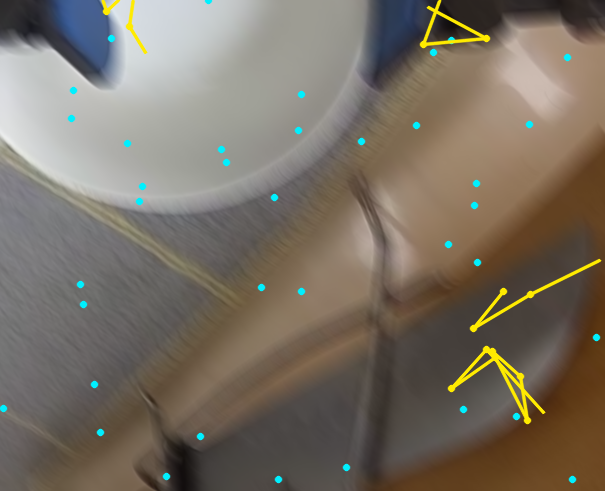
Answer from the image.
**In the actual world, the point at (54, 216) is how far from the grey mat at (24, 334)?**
7.2 centimeters.

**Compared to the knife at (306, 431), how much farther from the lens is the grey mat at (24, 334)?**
6.3 centimeters.

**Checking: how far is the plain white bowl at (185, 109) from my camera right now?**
15.9 centimeters.

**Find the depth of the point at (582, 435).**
13.5 centimeters.

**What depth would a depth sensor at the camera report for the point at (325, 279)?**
24.5 centimeters.

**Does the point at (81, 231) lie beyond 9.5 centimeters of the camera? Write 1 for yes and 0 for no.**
1

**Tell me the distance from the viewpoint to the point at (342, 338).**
26.4 centimeters.

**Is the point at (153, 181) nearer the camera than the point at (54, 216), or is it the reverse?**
The point at (153, 181).

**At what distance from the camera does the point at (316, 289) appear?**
24.8 centimeters.

